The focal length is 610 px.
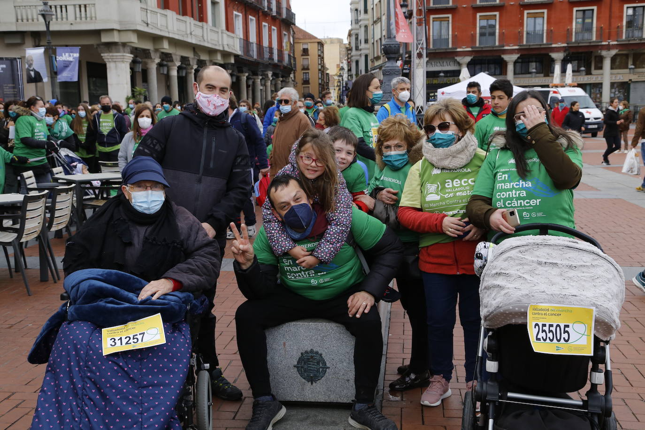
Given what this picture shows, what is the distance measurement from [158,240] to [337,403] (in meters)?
1.53

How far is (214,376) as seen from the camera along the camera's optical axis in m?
4.18

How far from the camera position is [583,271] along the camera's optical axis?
2.66 metres

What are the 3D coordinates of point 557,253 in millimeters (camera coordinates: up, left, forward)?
(-174, -1067, 2754)

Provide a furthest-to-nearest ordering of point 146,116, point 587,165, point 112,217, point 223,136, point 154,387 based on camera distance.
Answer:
point 587,165
point 146,116
point 223,136
point 112,217
point 154,387

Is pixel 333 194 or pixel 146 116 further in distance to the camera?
pixel 146 116

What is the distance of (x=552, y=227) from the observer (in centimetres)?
316

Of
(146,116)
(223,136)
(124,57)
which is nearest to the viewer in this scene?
(223,136)

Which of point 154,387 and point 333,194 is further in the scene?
point 333,194

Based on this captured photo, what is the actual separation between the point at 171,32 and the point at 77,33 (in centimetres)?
427

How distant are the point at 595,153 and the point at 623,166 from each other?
23.6 ft

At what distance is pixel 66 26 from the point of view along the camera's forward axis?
23.8 m

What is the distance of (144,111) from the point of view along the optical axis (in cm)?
898

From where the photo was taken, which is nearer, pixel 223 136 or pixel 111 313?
pixel 111 313

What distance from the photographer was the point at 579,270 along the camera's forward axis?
2662mm

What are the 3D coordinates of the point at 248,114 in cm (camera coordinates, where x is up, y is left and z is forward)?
(144, 106, 866)

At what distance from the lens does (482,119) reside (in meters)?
6.70

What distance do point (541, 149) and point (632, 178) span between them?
13148mm

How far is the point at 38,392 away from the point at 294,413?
1.85 meters

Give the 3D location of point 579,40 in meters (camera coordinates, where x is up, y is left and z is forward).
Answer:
(14.04, -20.67, 48.69)

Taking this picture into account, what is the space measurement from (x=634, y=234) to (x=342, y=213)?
21.4ft

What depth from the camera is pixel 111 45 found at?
24.1 m

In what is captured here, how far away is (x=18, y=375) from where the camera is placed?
178 inches
